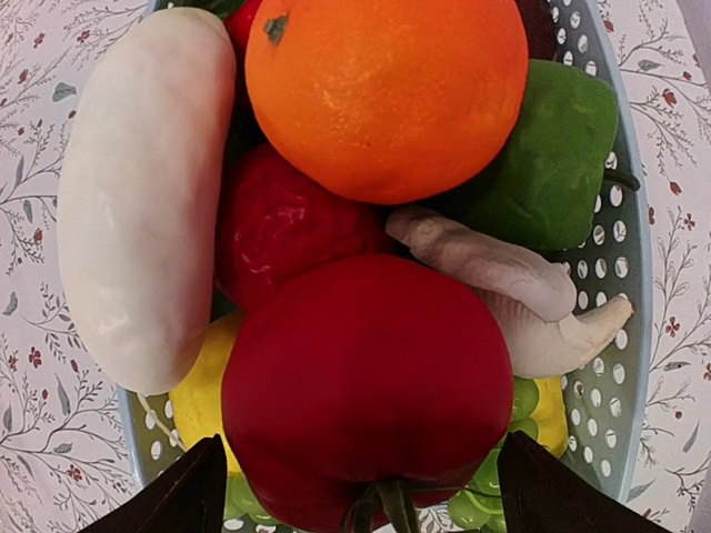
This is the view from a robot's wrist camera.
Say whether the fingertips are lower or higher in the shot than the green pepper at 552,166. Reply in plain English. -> In the shot, the fingertips appear lower than the green pepper at 552,166.
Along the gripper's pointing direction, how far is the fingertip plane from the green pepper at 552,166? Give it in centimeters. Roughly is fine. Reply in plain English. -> That'd be 4 cm.
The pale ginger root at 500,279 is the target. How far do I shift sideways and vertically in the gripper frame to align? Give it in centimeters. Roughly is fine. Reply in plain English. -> You'd move 3 cm right and 5 cm up.
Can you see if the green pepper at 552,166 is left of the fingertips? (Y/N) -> N
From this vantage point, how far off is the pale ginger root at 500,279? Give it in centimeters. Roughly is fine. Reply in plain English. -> Its depth is about 9 cm.
